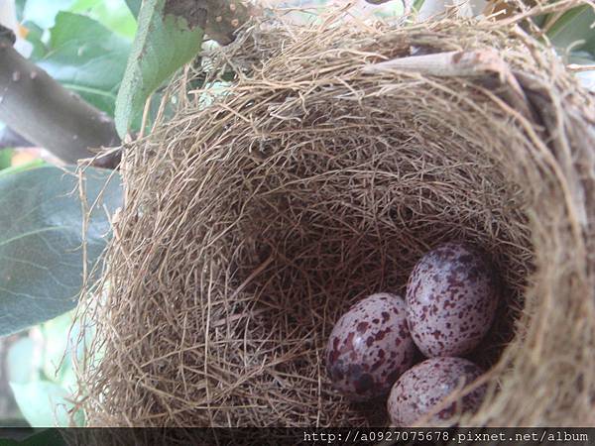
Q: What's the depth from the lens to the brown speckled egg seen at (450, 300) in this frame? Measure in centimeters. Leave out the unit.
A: 17.1
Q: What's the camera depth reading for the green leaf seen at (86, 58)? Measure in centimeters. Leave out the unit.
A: 21.6
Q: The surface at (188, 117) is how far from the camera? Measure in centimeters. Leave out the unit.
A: 17.2
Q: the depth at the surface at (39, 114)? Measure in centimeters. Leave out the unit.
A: 18.7
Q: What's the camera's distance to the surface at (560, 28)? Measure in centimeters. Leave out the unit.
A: 18.7
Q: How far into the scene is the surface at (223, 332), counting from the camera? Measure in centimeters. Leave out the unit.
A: 18.5
